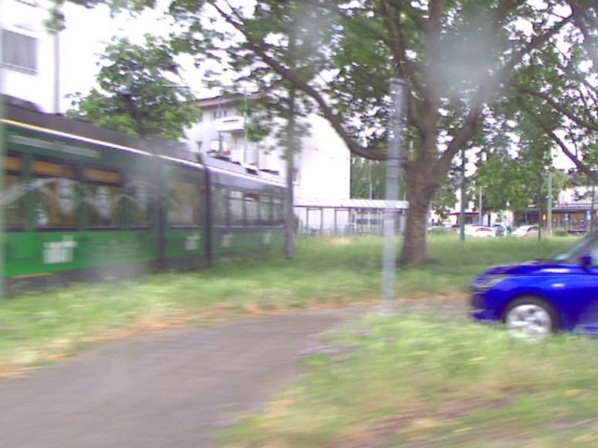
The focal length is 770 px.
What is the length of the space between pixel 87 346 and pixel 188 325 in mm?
1695

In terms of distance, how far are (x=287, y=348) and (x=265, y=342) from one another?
42 cm

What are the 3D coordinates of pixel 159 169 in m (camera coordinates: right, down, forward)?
(-3.26, -1.25, 18.54)

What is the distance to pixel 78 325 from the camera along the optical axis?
8802mm

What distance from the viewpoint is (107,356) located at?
24.6 feet

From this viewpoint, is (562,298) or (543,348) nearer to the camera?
(543,348)

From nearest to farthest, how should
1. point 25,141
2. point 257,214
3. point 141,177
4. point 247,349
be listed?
point 247,349 < point 25,141 < point 141,177 < point 257,214

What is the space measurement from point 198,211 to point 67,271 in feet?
23.7

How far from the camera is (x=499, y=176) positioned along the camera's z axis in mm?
37388

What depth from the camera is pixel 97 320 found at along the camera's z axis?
29.8 feet

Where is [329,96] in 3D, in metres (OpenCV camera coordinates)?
(0.92, -3.57, 22.47)

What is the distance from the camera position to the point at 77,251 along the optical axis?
14565mm

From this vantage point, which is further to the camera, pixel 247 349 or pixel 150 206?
pixel 150 206

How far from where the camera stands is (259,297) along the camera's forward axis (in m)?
11.7

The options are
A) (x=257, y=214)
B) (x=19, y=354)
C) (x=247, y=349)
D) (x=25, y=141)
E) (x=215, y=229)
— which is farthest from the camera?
(x=257, y=214)

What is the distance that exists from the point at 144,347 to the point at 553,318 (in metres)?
4.50

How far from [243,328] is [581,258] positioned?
4056 millimetres

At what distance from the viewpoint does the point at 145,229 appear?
17631 mm

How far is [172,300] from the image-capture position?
11.1 m

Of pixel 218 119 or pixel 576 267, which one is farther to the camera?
pixel 218 119

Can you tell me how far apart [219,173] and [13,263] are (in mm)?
10717

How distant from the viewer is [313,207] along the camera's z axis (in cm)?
6080

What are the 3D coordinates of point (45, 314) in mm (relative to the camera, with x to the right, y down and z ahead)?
(-2781, 967, 8812)
